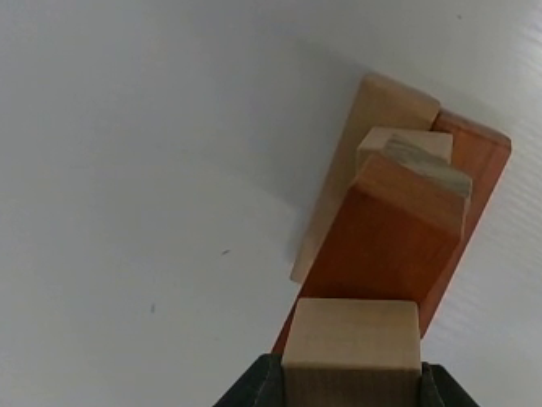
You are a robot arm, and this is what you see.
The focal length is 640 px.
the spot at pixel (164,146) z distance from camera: 0.28 meters.
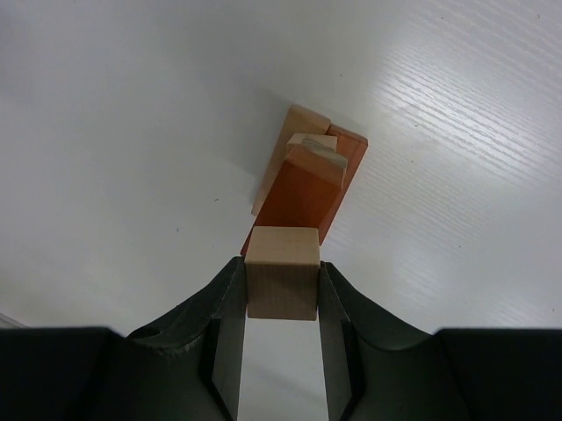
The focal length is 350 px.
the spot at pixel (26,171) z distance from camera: 0.32 meters.
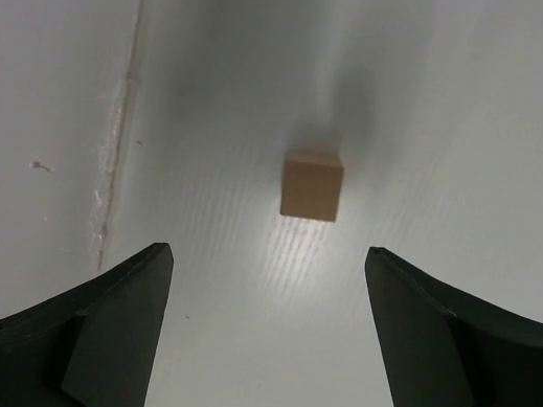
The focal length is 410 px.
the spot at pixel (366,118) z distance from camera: 0.22 meters.
